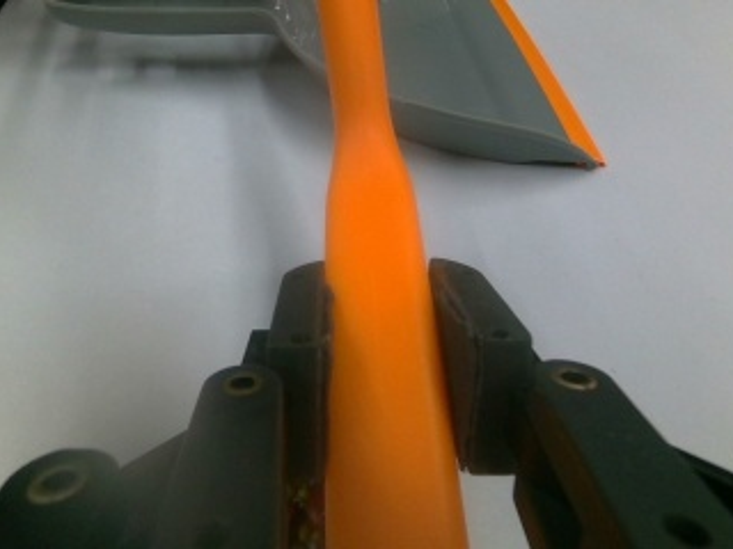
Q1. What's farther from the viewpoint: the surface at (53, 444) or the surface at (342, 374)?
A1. the surface at (53, 444)

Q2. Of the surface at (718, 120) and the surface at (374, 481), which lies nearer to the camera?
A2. the surface at (374, 481)

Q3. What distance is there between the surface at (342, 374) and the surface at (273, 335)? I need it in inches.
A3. 0.5 in

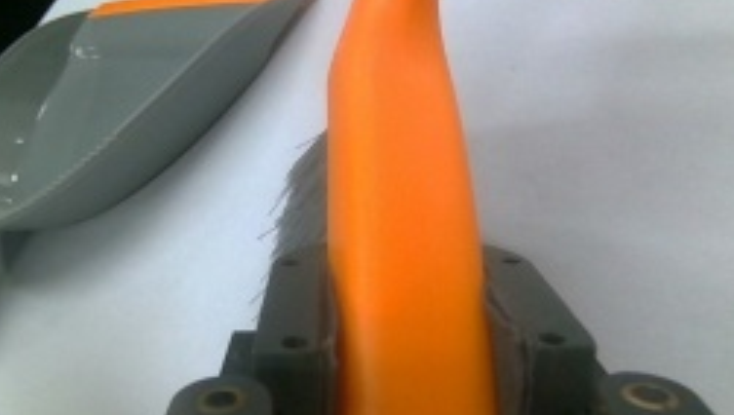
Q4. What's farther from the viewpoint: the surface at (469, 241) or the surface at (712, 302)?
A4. the surface at (712, 302)

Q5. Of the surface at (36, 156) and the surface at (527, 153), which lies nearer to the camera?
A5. the surface at (527, 153)

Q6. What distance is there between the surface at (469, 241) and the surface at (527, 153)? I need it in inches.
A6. 2.8 in

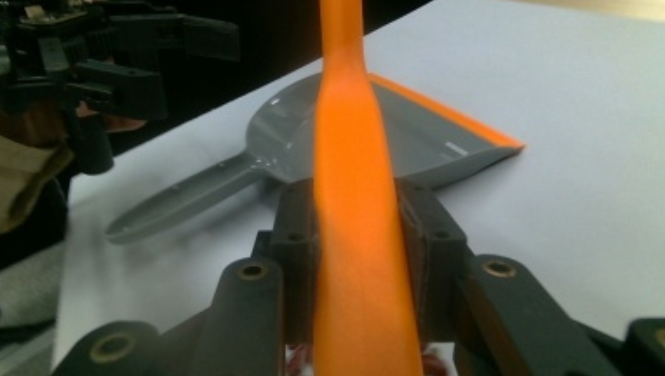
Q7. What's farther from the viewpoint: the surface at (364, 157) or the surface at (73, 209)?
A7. the surface at (73, 209)

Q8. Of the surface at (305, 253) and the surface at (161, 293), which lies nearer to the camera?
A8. the surface at (305, 253)

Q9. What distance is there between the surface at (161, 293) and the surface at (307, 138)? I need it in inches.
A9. 6.4 in

